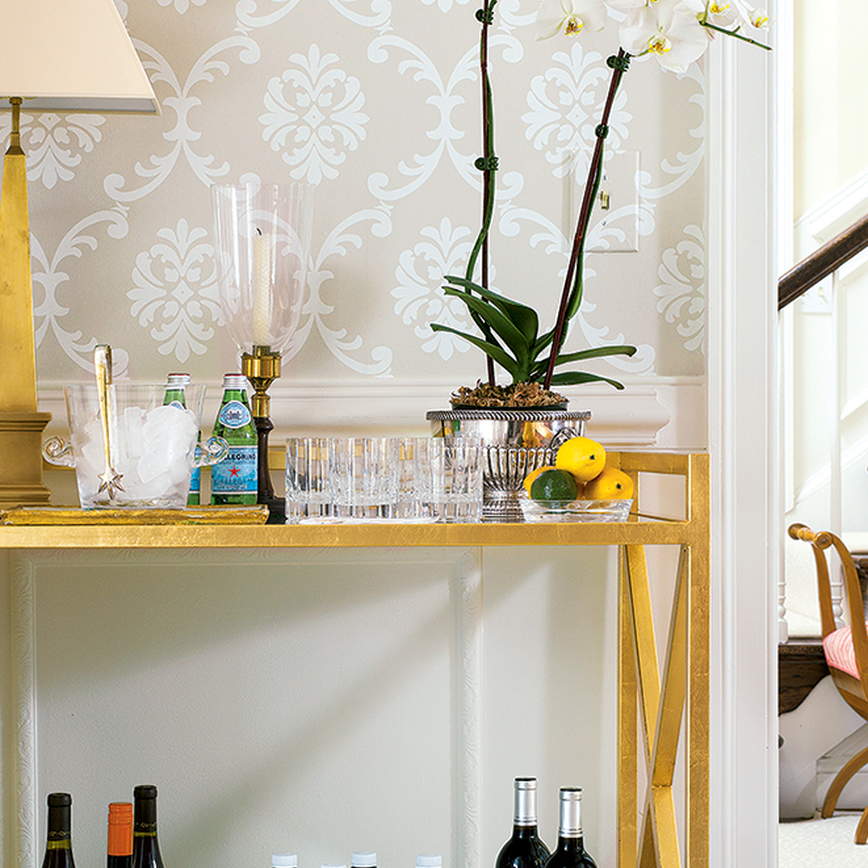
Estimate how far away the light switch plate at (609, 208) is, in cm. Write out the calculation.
Endpoints: (615, 152), (612, 253)
Actual size ≈ 14.2 cm
Size in the image = √((615 − 612)² + (253 − 152)²) = 101 px
Focal length ≈ 1420 px
Distance from the camera = focal length × actual size / size in the image = 1420 × 14.2 / 101 = 199.6 cm
